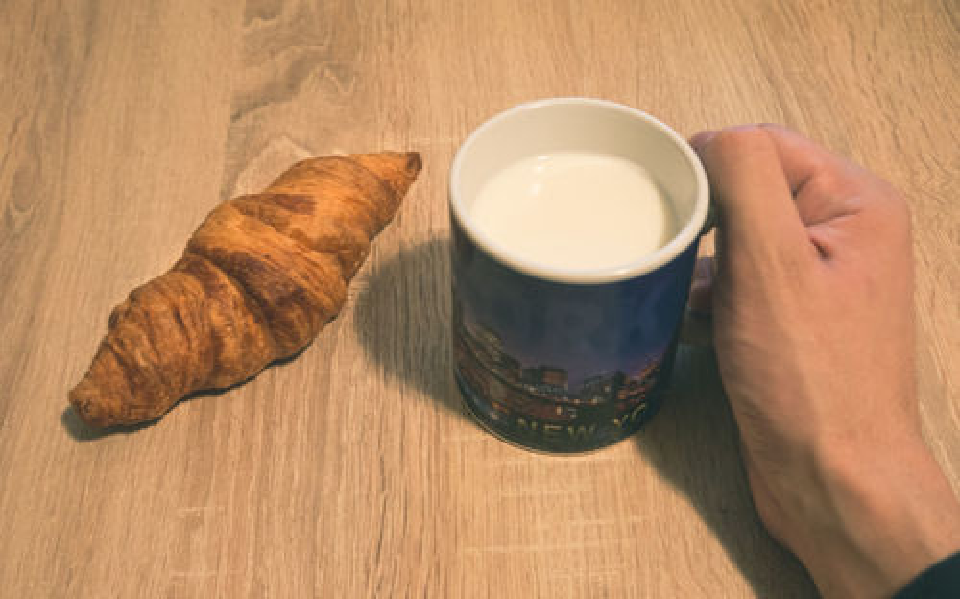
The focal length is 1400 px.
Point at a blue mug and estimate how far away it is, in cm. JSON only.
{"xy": [557, 310], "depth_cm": 42.9}
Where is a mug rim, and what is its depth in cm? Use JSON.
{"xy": [584, 273], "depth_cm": 41.8}
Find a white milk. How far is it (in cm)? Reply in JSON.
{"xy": [575, 210], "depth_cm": 45.9}
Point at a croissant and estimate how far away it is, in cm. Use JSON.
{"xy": [246, 287], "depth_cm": 50.6}
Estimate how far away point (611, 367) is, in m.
0.450
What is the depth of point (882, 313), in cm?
45.7
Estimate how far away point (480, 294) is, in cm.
44.3
